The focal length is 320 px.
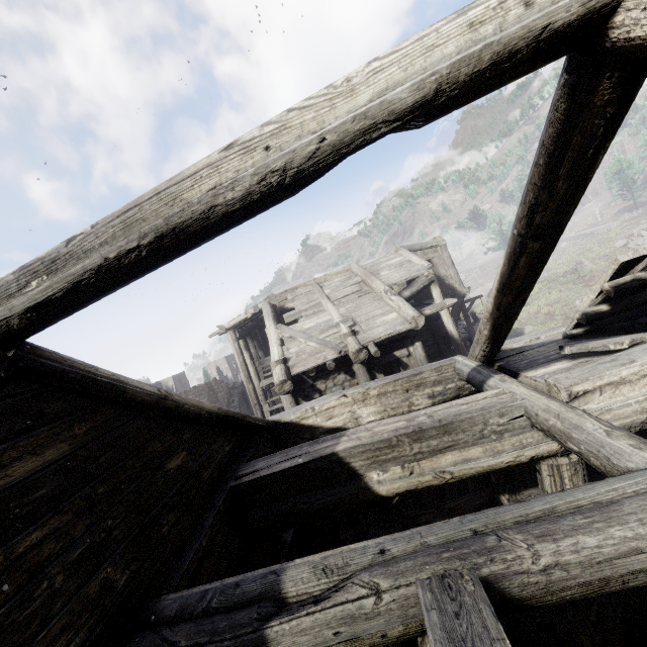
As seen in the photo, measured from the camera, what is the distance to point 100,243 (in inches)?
82.5

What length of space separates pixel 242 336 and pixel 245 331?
133 cm

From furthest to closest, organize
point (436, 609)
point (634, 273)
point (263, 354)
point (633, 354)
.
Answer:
1. point (263, 354)
2. point (634, 273)
3. point (633, 354)
4. point (436, 609)

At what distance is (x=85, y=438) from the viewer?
289 centimetres

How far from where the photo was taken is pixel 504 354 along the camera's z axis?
20.0 ft

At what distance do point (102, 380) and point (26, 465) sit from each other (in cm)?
94

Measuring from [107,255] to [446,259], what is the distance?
16246mm

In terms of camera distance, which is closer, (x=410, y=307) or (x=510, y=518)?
(x=510, y=518)

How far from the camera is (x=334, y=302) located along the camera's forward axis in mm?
13500

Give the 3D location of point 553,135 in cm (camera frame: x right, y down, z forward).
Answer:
(163, -133, 230)

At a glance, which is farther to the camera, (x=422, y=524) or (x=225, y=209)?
(x=422, y=524)

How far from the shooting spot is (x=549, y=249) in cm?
319

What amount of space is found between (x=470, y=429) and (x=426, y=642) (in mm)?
2378

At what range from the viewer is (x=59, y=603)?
7.22 ft

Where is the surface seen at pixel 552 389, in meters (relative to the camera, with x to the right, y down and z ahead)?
(2.98, 0.86, 4.21)

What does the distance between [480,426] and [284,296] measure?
12298 mm

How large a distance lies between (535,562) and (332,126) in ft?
9.51

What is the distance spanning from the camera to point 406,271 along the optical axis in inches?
547

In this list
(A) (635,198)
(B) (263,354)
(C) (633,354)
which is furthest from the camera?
(A) (635,198)

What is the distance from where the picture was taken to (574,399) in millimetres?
4008

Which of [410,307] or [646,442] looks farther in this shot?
[410,307]

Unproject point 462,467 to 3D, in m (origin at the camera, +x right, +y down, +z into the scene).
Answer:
(1.74, 1.80, 4.04)

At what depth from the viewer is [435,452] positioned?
414 cm
